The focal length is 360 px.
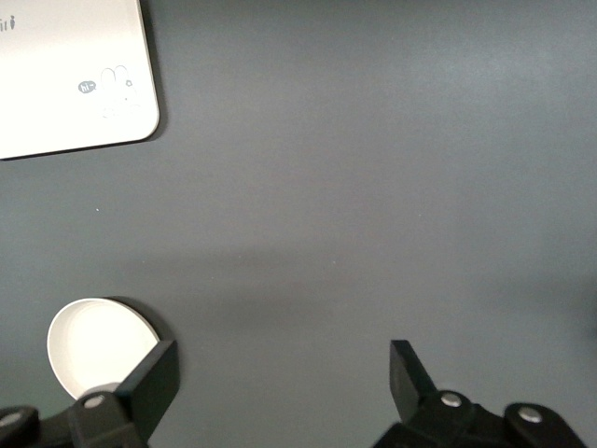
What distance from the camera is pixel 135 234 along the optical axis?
0.527 m

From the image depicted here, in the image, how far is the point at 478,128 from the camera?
1.390 feet

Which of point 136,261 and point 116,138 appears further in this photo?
point 136,261

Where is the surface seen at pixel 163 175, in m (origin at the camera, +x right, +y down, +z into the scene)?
(-0.191, -0.070, 0.501)

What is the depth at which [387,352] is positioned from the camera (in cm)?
50.0

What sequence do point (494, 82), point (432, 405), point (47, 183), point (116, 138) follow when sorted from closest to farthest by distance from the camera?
point (432, 405), point (494, 82), point (116, 138), point (47, 183)

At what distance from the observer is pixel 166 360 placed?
14.1cm

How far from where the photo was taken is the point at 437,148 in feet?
1.431

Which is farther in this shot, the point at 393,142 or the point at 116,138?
the point at 116,138

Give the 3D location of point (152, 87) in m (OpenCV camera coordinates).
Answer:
(-0.196, -0.182, 0.474)

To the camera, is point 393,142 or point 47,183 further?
point 47,183

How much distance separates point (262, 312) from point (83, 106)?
38.1cm

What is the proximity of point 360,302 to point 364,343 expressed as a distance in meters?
0.060

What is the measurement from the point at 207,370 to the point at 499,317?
1.391ft

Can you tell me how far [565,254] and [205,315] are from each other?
0.485m

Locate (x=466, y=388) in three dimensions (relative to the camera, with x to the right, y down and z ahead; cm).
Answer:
(22.8, 22.4, 49.2)

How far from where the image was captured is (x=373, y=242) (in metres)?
0.472

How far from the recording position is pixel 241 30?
446mm

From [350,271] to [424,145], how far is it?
186mm

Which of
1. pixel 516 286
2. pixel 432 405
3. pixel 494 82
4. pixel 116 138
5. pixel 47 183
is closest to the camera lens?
pixel 432 405

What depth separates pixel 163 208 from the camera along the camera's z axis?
51.1cm

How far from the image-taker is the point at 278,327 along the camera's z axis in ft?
1.703

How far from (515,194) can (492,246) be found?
69 millimetres
